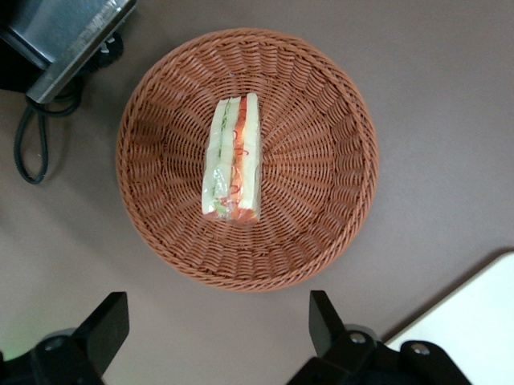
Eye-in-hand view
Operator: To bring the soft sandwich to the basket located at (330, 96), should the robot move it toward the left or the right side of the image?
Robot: right
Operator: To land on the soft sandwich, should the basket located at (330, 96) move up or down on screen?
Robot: down
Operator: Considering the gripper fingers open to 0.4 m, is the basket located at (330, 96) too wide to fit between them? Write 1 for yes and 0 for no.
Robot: 0
